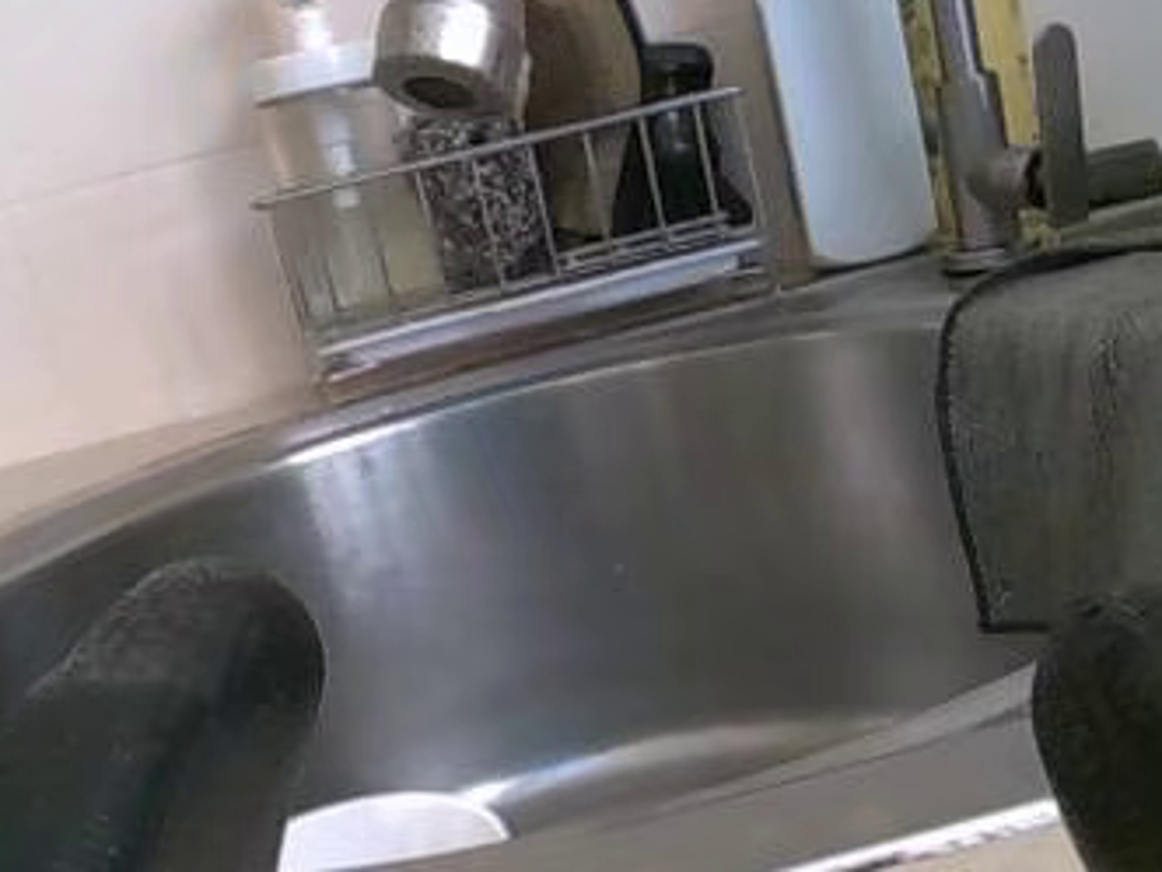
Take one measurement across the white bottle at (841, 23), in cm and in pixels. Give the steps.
True size ≈ 5.4 cm
Opposite edges: (763, 40), (896, 12)
Size in pixels = √((896 − 763)² + (40 − 12)²) = 136 px
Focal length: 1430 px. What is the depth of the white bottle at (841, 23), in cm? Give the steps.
Depth = focal length × true size ÷ size in pixels = 1430 × 5.4 ÷ 136 = 56.8 cm
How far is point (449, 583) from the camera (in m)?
0.533
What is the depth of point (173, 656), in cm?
8.1
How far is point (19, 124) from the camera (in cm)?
59.9
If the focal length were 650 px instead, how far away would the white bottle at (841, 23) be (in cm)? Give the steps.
Depth = focal length × true size ÷ size in pixels = 650 × 5.4 ÷ 136 = 25.8 cm
